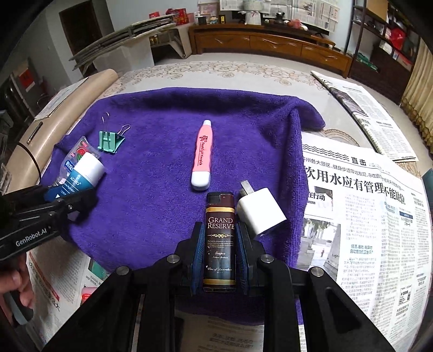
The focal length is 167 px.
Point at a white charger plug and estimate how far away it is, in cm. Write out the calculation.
Location: (260, 210)
Edges: (238, 216), (273, 197)
Apparent span = sqrt((273 - 238)^2 + (216 - 197)^2) = 40 px
Actual span: about 2.8 cm
Depth = focal length * actual span / apparent span = 167 * 2.8 / 40 = 11.7 cm
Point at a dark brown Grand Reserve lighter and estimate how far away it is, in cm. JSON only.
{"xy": [220, 241], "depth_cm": 10.9}
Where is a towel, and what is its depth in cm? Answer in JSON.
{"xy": [162, 162], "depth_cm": 16.8}
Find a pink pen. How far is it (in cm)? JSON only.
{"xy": [202, 157], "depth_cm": 15.2}
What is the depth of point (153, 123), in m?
0.204
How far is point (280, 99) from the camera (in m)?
0.162
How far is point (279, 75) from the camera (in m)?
0.272
